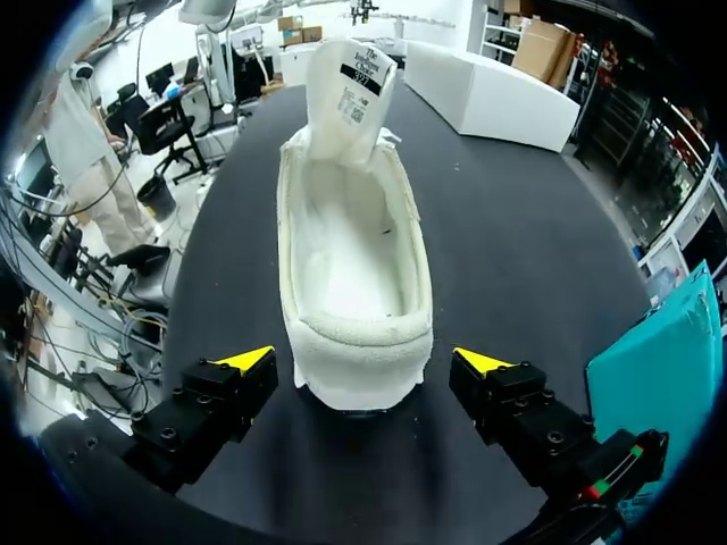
Query: delta depth the spot at pixel column 473, row 132 vs the spot at pixel column 469, row 451?
Result: 22.7 cm
Query: So how far away from us is the spot at pixel column 258, row 128 in this picture?
Result: 37.5 cm
Query: Does the spot at pixel column 540, row 275 appear closer to the camera than the spot at pixel column 223, row 451 in this picture? Write 1 for yes and 0 for no.
Result: 0
Query: For this image, determine the depth of the spot at pixel column 250, row 217.
Result: 24.4 cm
Query: Where along the depth axis is the spot at pixel column 402, row 411, counting from the camera?
Result: 14.9 cm
Query: How far does the spot at pixel column 402, row 411 sit from the spot at pixel column 473, row 132?
Result: 44.0 cm
Query: Estimate the true distance between the spot at pixel column 540, row 275 and the spot at pixel column 250, row 217.
Result: 32.5 cm
